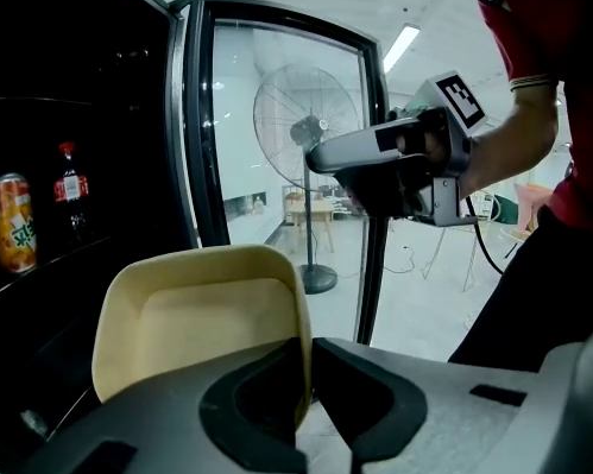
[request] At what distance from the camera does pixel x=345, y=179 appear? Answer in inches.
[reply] about 7.0 in
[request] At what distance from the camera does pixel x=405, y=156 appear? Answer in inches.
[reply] about 5.5 in
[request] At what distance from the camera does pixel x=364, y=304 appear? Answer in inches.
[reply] about 18.5 in
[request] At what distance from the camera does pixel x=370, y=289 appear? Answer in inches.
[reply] about 17.9 in
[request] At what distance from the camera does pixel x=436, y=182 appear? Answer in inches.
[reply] about 5.7 in
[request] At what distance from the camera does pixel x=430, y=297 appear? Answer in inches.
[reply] about 40.0 in
